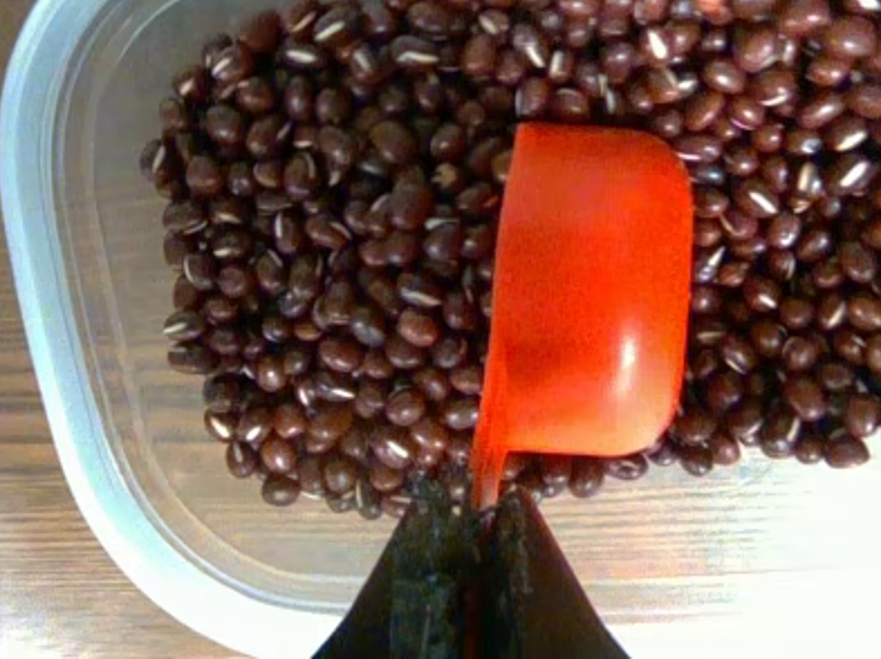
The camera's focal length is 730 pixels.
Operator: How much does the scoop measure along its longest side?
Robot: 5.1 centimeters
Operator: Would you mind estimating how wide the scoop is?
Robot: 3.0 centimeters
